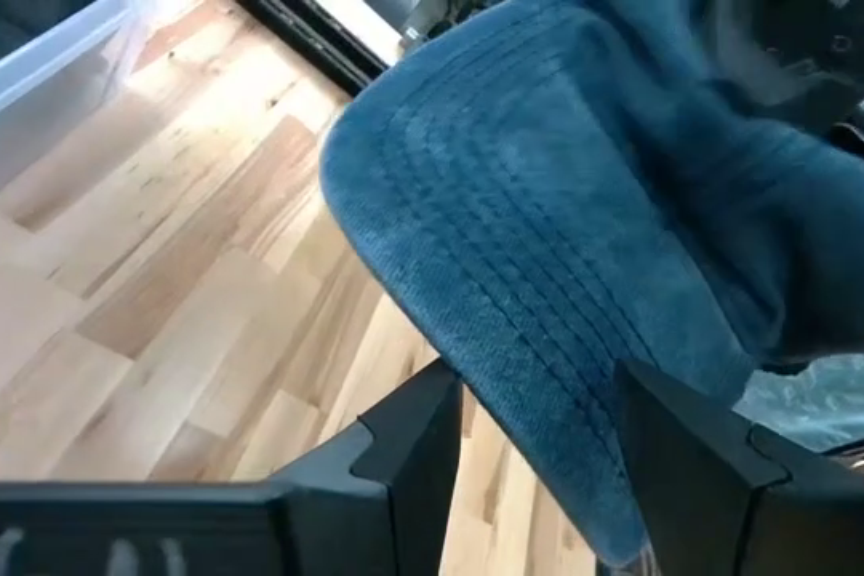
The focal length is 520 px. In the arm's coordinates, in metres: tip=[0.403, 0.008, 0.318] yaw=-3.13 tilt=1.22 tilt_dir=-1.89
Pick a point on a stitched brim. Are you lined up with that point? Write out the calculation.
Stitched brim: pixel (514, 288)
Spot straight below the gripper: (548, 382)
Gap right in the image ≈ -0.014 m
Gap up in the image ≈ 0.015 m
Image right, in the arm's axes = (cos(yaw), sin(yaw)) = (cos(-3.13), sin(-3.13)) = (-1.000, -0.012)
Image up, in the arm's axes = (-sin(yaw), cos(yaw)) = (0.012, -1.000)
Move = gap right · image right + gap up · image up = -0.014 · (-1.000, -0.012) + 0.015 · (0.012, -1.000) = (0.014, -0.015) m
Target = tip + move = (0.403, 0.008) + (0.014, -0.015) = (0.417, -0.007) m
Distance to move = √(0.014² + (-0.015)²) = 0.021 m
Lined up (within 0.02 m)? 0.021 ≥ 0.02, so no
